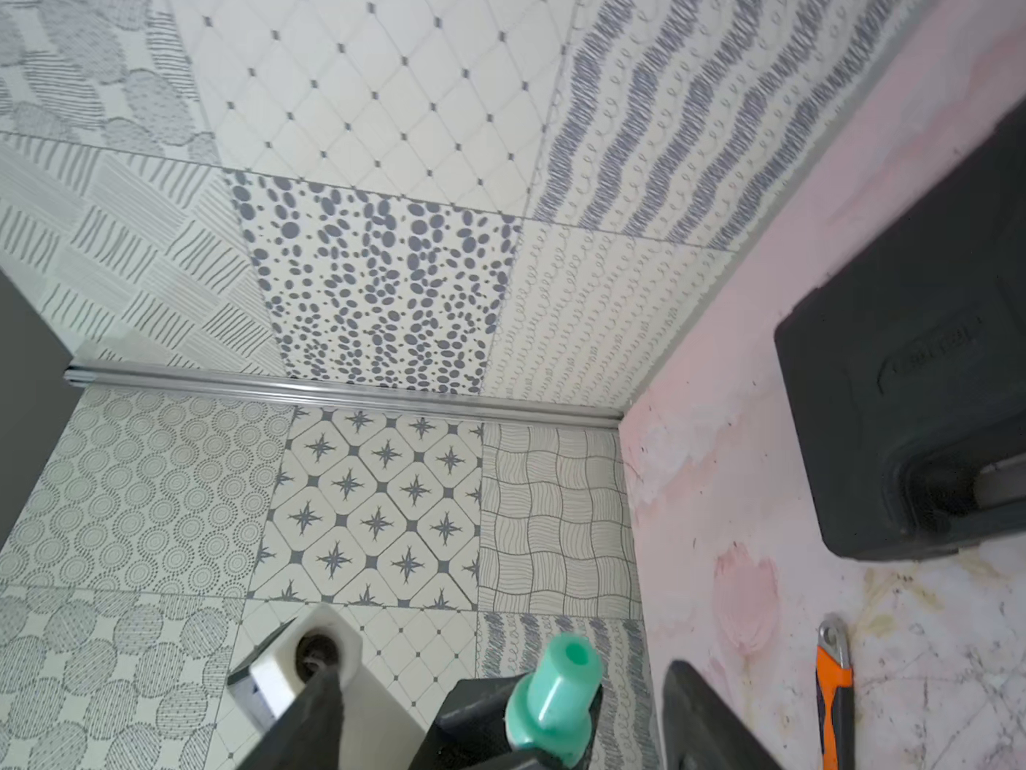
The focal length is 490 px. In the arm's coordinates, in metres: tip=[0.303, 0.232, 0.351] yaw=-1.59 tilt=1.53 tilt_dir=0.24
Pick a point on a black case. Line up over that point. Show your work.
Black case: pixel (1006, 331)
Going straight down, the gripper lands: right of the picture
Offset right in the picture: about 0.008 m (measured parallel to the ground, though from here the point appears left of the landing spot)
Offset up in the picture: about 0.176 m
Picture right, in the arm's axes = (cos(yaw), sin(yaw)) = (cos(-1.59), sin(-1.59)) = (-0.019, -1.000)
Picture up, in the arm's axes = (-sin(yaw), cos(yaw)) = (1.000, -0.019)
Move = offset right * picture right + offset up * picture up = 0.008 * (-0.019, -1.000) + 0.176 * (1.000, -0.019) = (0.176, -0.011) m
New position = tip + move = (0.303, 0.232) + (0.176, -0.011) = (0.479, 0.221) m
Length of the move = sqrt(0.176^2 + (-0.011)^2) = 0.176 m
Lined up already (within 0.02 m)? 0.176 >= 0.02, so no
